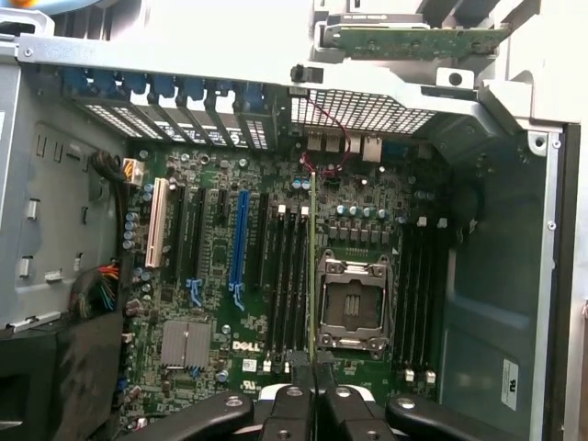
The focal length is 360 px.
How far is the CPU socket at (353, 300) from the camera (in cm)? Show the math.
True size ~ 8.4 cm
Edge pixels: (351, 348), (355, 262)
Apparent size = sqrt((355 - 351)**2 + (348 - 262)**2) = 86 px
Distance = focal length * true size / apparent size = 360 * 8.4 / 86 = 35.2 cm
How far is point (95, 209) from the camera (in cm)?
31.7
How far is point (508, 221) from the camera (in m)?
0.27
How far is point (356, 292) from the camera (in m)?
0.36
